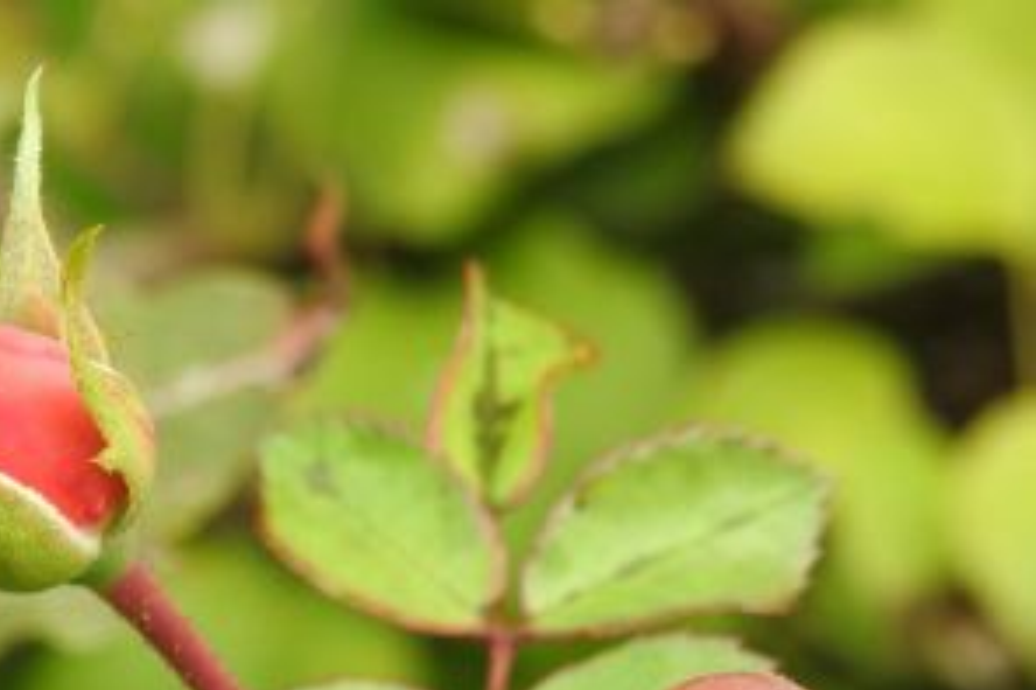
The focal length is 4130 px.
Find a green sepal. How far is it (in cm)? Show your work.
Location: (106, 383)
Endpoints: (71, 243), (134, 513)
Apparent size = √((134 - 71)² + (513 - 243)²) = 277 px
Actual size ≈ 2.0 cm
Depth = focal length · actual size / apparent size = 4130 · 2.0 / 277 = 29.8 cm
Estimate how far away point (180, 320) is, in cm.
52.9
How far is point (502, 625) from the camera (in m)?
0.364
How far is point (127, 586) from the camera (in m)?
0.313
